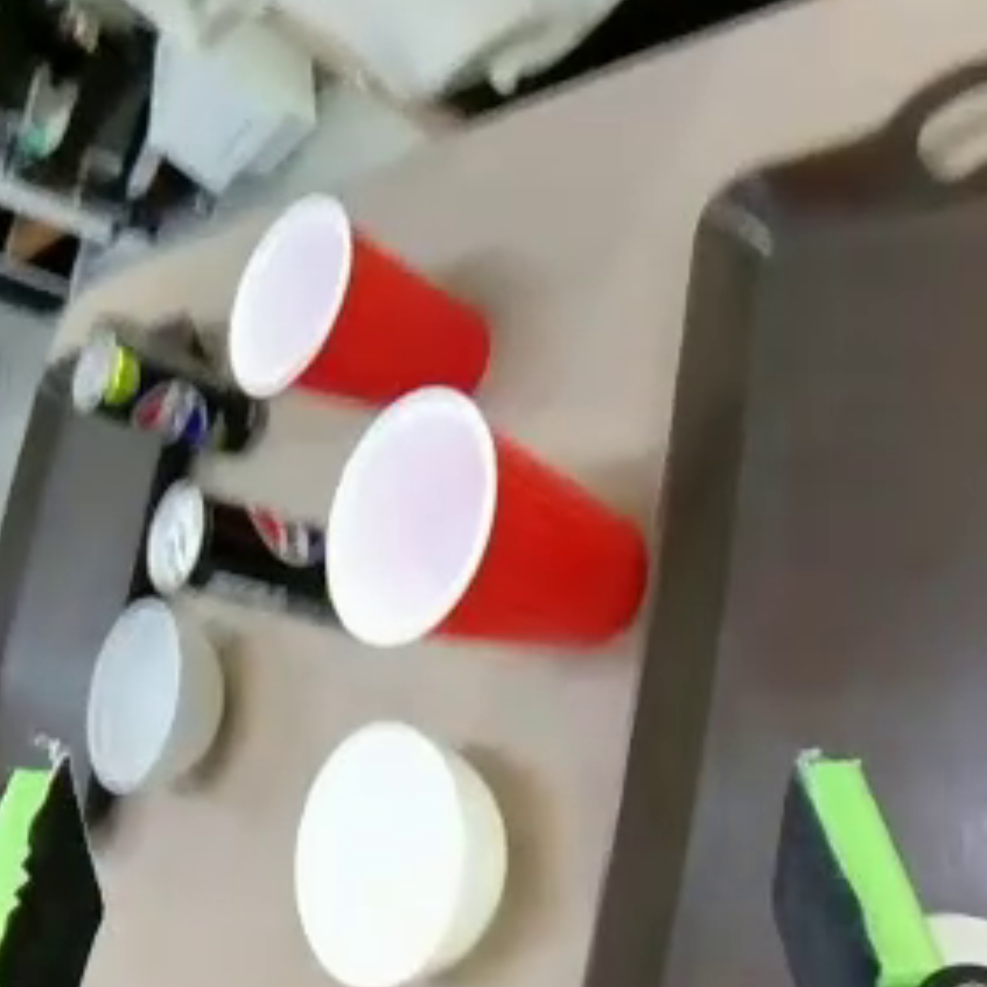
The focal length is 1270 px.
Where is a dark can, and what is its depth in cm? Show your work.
Pixel: (253, 558)
Opposite edges: (237, 599), (253, 509)
Size in pixels = √((253 − 237)² + (599 − 509)²) = 91 px
Real size ≈ 4.5 cm
Distance from the camera = focal length × real size ÷ size in pixels = 1270 × 4.5 ÷ 91 = 62.8 cm
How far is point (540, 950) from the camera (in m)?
0.50
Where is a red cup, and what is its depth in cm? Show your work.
Pixel: (456, 533)
Opposite edges: (488, 425), (488, 638)
Size in pixels = 638 − 425 = 213 px
Real size ≈ 8.2 cm
Distance from the camera = focal length × real size ÷ size in pixels = 1270 × 8.2 ÷ 213 = 48.9 cm
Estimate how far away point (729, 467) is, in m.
0.50
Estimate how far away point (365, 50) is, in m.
0.76
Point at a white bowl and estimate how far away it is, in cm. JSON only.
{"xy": [404, 838], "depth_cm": 52.2}
